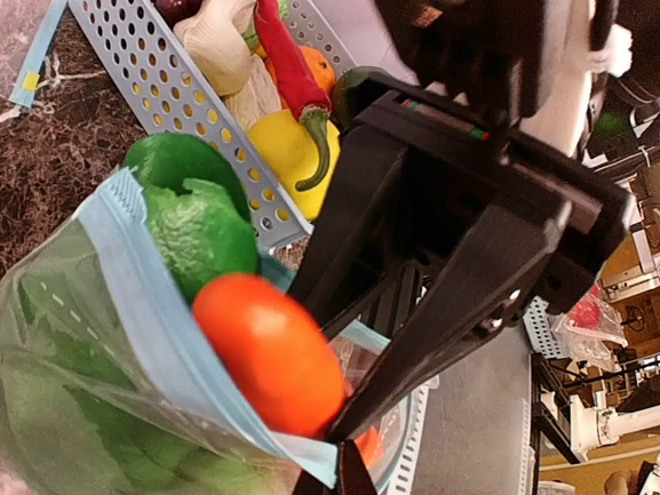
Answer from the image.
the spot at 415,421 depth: 0.373 m
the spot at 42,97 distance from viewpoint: 0.203 m
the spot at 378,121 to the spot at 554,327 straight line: 0.704 m
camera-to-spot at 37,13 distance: 0.205 m
